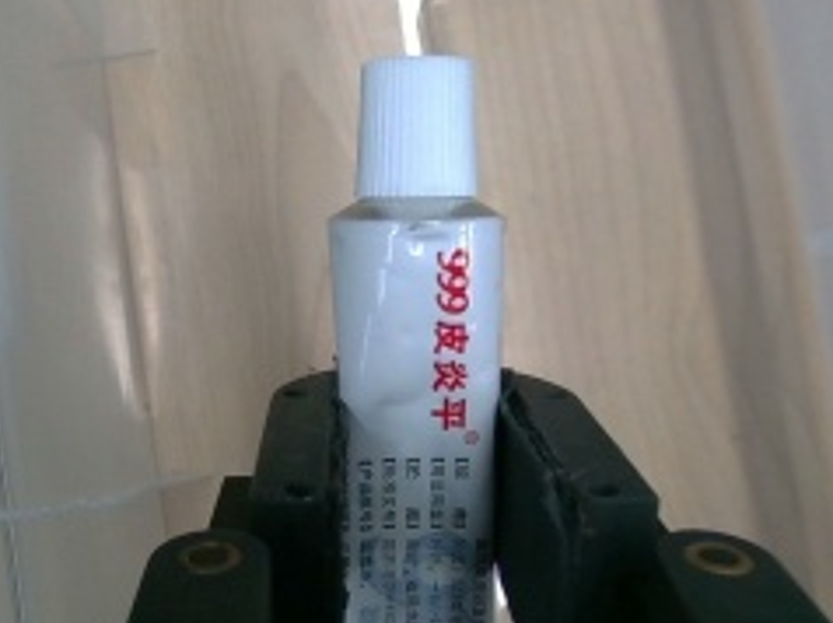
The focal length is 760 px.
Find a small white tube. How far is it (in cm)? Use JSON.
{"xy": [418, 239], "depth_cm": 8.8}
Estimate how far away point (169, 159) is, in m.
0.21
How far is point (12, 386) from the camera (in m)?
0.21
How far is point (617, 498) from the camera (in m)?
0.07
